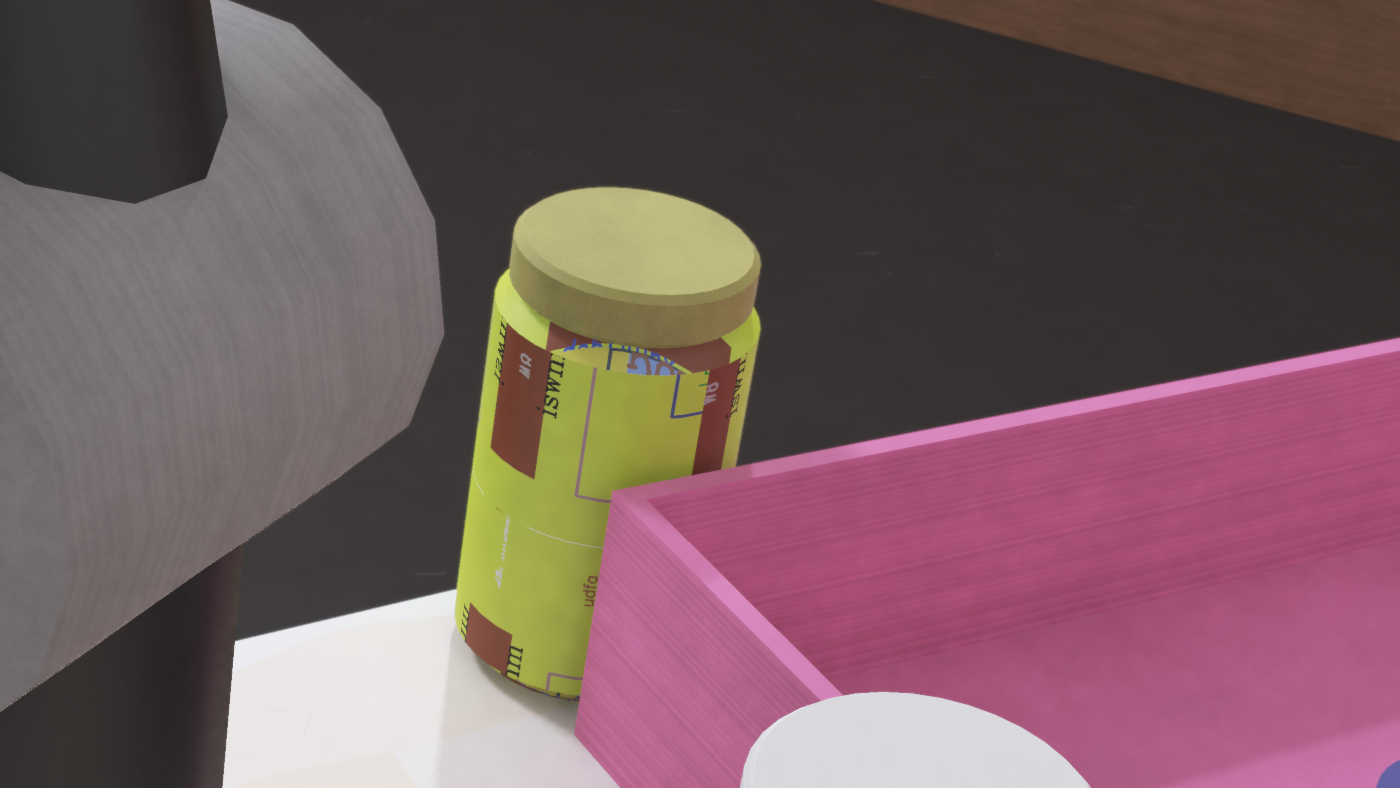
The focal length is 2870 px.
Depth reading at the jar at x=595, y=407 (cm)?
71 centimetres
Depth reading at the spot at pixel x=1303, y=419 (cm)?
84 centimetres
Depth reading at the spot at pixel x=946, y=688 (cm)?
79 centimetres
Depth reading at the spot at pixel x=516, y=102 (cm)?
298 centimetres
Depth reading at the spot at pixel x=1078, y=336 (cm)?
270 centimetres
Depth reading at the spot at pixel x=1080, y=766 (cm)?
76 centimetres
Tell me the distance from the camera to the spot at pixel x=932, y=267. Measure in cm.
278 centimetres
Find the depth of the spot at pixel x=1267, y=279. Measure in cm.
287 centimetres
